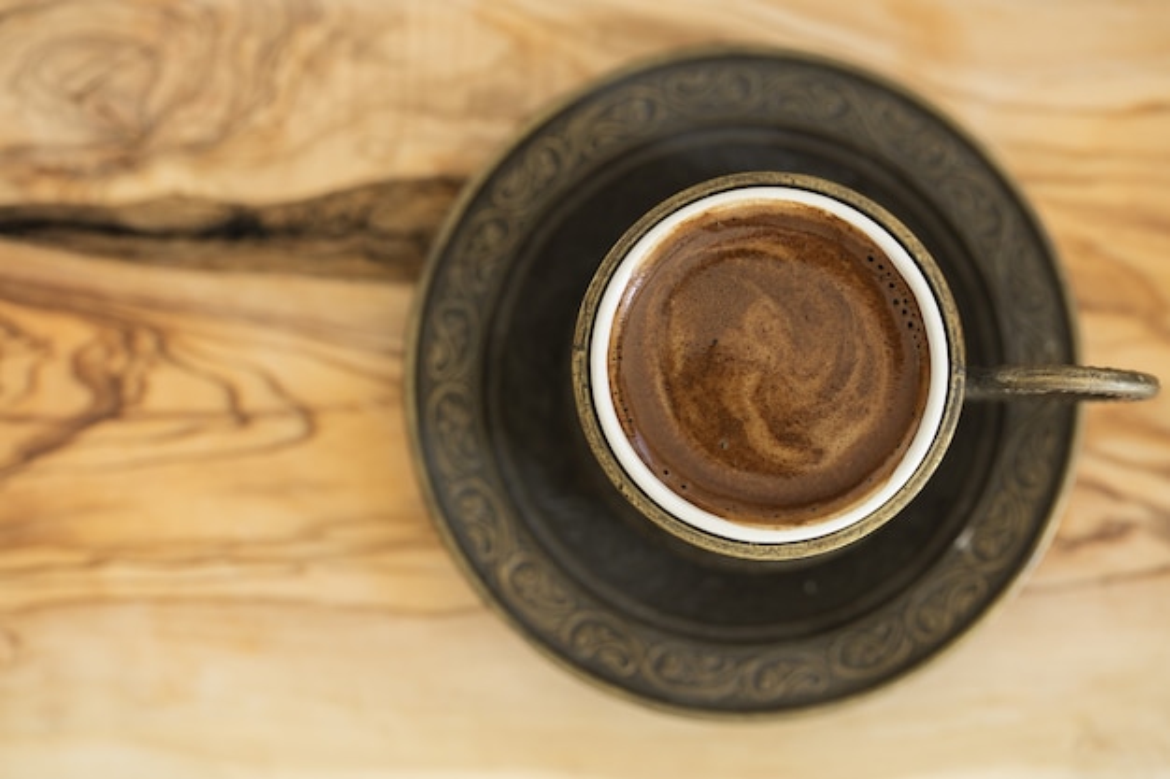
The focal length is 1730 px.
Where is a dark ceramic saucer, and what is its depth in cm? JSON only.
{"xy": [552, 471], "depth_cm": 30.3}
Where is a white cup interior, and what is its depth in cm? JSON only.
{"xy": [671, 495], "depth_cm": 27.1}
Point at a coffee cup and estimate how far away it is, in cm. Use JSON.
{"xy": [780, 368], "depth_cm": 28.0}
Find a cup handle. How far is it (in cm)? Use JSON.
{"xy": [1058, 383], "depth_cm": 25.9}
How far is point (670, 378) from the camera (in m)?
0.282
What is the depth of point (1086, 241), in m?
0.326
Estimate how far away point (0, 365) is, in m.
0.319
